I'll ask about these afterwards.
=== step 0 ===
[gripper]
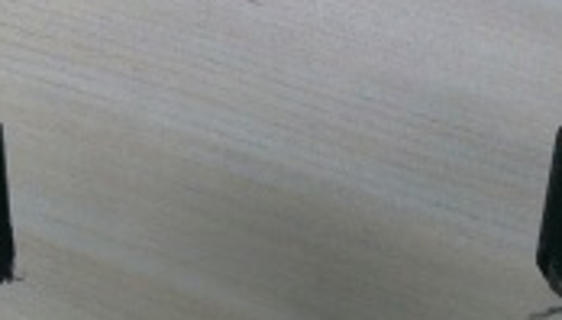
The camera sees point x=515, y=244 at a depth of 0.149 meters.
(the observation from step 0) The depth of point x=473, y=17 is 0.156 meters.
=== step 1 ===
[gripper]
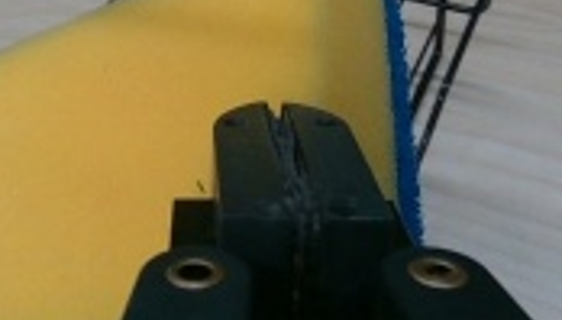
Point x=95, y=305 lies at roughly 0.135 meters from the camera.
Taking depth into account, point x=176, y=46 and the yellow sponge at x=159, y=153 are 0.025 meters apart.
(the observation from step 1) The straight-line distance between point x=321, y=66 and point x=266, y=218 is 0.053 meters.
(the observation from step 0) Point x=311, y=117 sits 0.151 meters from the camera.
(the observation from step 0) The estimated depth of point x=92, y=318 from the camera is 0.142 meters.
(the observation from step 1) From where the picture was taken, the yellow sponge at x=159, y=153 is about 0.139 meters away.
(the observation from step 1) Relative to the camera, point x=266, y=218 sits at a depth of 0.080 meters.
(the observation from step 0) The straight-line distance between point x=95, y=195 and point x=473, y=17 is 0.090 meters.
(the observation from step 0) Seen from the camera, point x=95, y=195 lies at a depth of 0.146 meters.
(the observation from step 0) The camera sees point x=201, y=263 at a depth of 0.145 meters.
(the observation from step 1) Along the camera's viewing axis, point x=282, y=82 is 0.127 meters out.
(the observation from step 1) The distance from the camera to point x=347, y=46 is 0.136 meters.
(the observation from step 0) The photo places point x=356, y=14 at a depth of 0.155 meters.
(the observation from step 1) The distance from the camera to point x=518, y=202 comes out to 0.275 meters.
